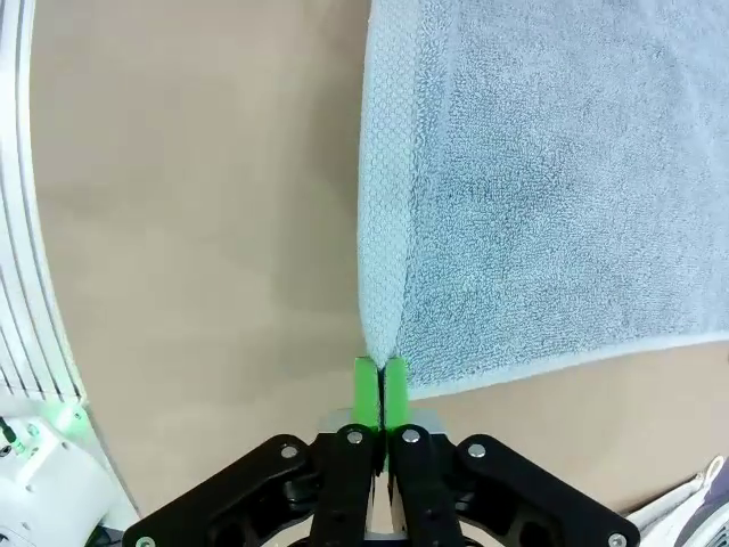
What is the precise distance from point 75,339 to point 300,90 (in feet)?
0.579

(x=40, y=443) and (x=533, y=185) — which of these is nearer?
(x=533, y=185)

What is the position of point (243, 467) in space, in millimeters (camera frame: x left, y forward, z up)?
(30, 92, -46)

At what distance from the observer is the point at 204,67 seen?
14.5 cm

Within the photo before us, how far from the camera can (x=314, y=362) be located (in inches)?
7.95

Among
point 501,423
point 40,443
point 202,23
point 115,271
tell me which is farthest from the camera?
point 40,443

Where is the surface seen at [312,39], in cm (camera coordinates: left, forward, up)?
(2.1, 14.5, 9.8)

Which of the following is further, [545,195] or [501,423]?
[501,423]

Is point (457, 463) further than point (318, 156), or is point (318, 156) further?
point (318, 156)

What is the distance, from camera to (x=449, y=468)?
0.095 m

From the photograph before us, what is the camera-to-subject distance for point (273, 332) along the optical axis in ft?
0.635

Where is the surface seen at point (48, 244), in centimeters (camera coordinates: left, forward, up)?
(16.3, 16.6, 2.0)

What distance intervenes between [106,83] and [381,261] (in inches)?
5.69

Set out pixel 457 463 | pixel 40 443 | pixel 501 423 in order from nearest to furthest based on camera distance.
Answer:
pixel 457 463, pixel 501 423, pixel 40 443

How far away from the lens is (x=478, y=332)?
0.590ft

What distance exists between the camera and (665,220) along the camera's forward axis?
18.4cm

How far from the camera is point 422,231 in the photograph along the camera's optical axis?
0.160 meters

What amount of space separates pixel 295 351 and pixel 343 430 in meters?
0.097

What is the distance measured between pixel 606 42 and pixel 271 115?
15.8 cm

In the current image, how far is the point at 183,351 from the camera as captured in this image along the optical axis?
195 millimetres

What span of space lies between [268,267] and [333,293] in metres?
0.032

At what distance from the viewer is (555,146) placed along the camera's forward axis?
15.6 cm

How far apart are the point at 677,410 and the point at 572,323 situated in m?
0.179
